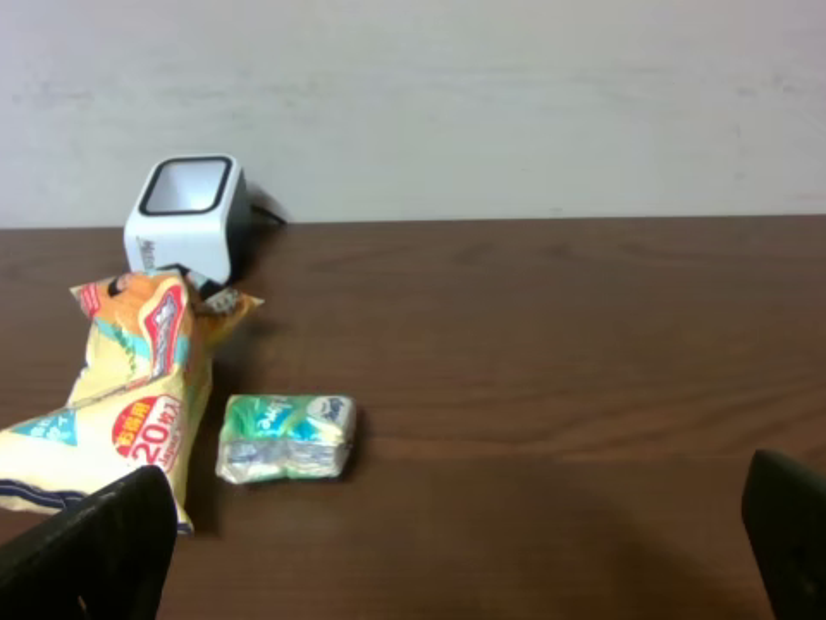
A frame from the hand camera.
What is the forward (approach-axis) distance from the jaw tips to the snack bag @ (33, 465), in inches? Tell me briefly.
5.1 inches.
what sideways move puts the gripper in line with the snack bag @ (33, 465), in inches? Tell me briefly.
7.6 inches left to line up with the snack bag @ (33, 465).
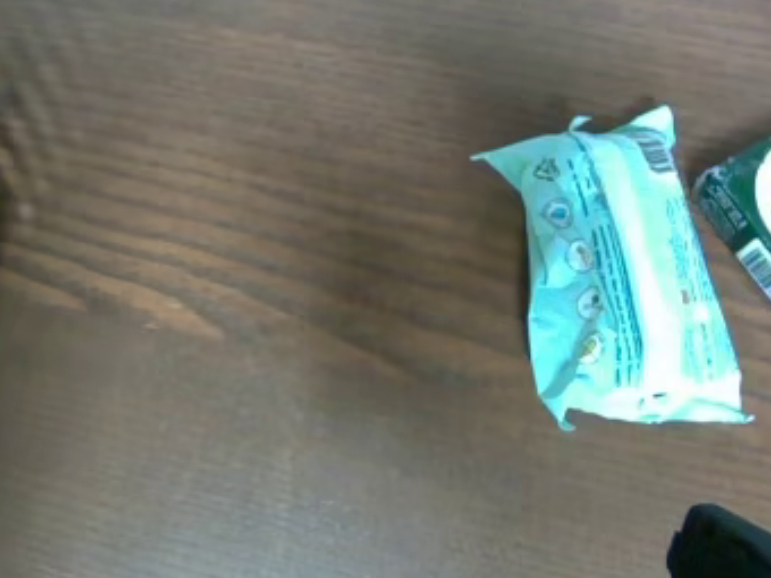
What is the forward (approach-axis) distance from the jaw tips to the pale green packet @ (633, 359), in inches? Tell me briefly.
5.6 inches.
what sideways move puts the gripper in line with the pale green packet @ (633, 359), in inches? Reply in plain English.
4.3 inches right to line up with the pale green packet @ (633, 359).
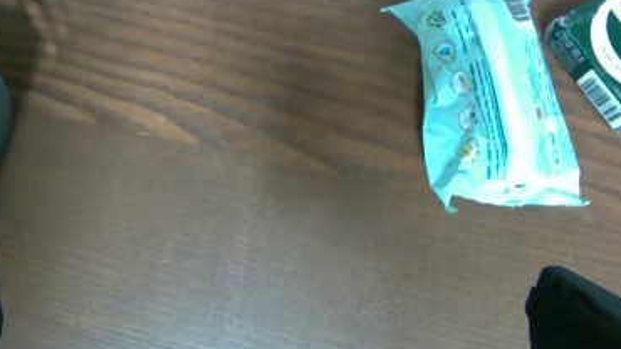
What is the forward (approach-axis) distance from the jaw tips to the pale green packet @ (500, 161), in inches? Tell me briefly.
5.5 inches.
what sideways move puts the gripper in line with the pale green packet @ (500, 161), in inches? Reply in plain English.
4.3 inches right to line up with the pale green packet @ (500, 161).
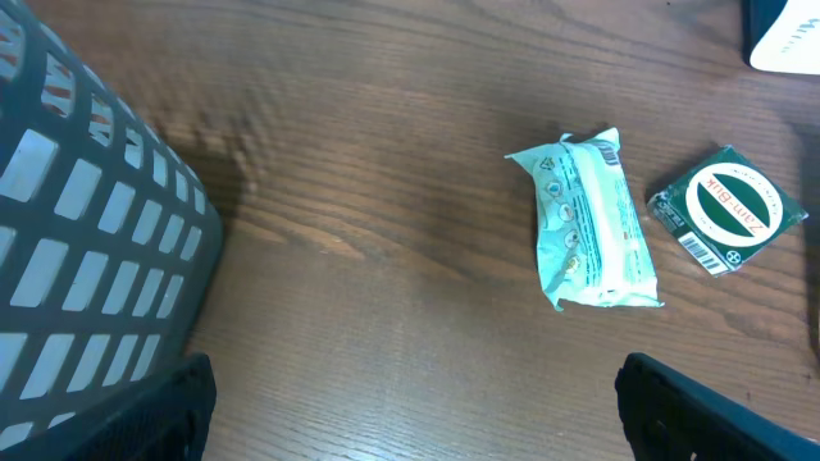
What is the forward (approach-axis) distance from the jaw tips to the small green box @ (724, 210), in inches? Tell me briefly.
6.7 inches.
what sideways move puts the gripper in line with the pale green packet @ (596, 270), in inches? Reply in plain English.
4.3 inches right to line up with the pale green packet @ (596, 270).
